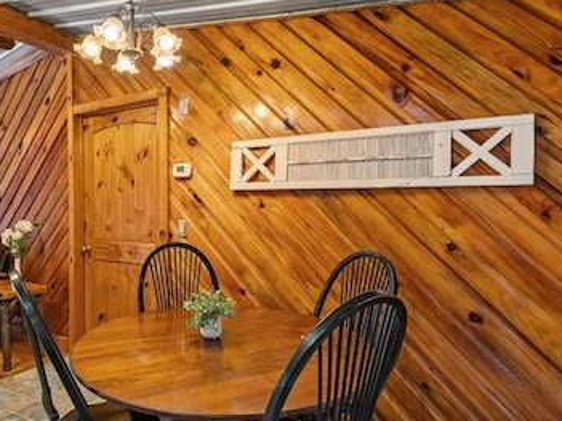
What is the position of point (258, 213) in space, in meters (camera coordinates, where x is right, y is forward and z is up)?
(-0.17, 2.94, -0.02)

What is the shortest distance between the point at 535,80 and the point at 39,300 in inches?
165

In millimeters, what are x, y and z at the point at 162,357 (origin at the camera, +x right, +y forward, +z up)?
(-461, 1634, -568)

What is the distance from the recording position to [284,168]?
2812 millimetres

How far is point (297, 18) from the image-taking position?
9.21 ft

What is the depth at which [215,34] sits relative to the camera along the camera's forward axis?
3069 mm

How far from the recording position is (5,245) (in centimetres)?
381

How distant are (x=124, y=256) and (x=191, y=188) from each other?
95 cm

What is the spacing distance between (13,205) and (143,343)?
3.41 m

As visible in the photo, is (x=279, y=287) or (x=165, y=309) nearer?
(x=165, y=309)

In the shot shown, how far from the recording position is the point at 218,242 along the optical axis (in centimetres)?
308

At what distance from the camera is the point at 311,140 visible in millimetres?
2739

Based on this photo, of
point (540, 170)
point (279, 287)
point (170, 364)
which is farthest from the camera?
point (279, 287)

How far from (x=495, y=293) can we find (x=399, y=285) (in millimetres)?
436

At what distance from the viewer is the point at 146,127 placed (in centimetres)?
343

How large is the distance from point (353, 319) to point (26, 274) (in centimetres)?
411

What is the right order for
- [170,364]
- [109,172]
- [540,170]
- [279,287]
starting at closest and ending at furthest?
[170,364] → [540,170] → [279,287] → [109,172]

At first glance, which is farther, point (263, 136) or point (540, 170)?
point (263, 136)

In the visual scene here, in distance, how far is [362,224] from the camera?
8.71 ft

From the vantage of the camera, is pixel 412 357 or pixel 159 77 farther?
pixel 159 77

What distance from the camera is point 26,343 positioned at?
3852 mm

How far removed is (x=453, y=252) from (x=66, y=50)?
10.6 feet

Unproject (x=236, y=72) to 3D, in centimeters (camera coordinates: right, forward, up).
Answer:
(-32, 300, 94)
